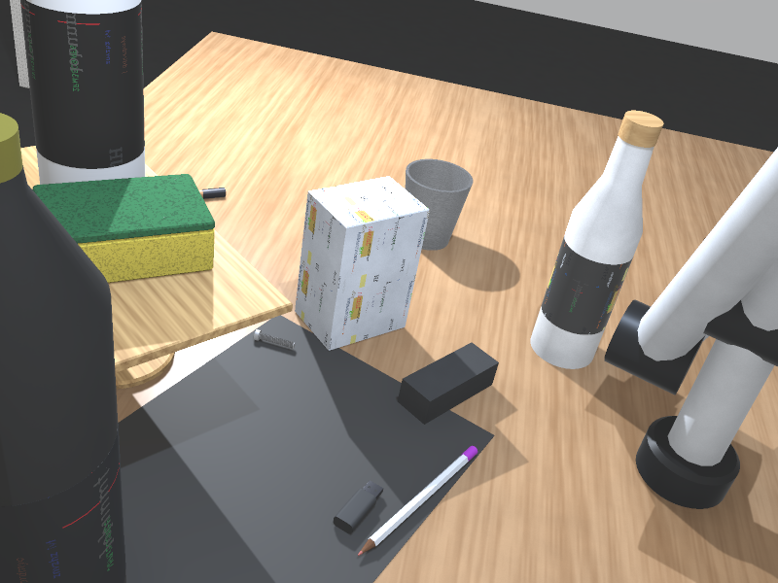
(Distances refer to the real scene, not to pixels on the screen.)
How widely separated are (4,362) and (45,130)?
30.7 cm

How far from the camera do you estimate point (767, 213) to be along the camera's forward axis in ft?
1.455

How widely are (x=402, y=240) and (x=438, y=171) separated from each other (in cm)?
21.5

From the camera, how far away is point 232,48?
1.248 m

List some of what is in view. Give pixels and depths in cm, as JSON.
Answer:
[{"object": "box", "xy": [359, 259], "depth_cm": 66.2}, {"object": "bolt", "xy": [272, 339], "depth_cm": 69.7}]

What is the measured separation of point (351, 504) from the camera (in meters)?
0.563

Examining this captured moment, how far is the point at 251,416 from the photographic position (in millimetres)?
629

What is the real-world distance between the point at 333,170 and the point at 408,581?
1.842ft

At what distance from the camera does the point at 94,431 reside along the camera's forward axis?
36.1cm

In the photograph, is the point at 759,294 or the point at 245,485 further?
the point at 245,485

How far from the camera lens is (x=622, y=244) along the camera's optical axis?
0.662 metres

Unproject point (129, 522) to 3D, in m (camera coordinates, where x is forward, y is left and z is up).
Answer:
(0.536, 0.170, -0.151)

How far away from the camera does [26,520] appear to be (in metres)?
0.359

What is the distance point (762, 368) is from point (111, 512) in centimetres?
42.5

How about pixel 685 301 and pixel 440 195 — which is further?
pixel 440 195

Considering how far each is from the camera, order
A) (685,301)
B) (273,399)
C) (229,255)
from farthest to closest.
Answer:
(273,399) → (229,255) → (685,301)

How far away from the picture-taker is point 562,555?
56.9 cm

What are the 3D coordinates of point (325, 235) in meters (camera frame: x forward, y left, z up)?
(0.664, 0.052, 0.045)
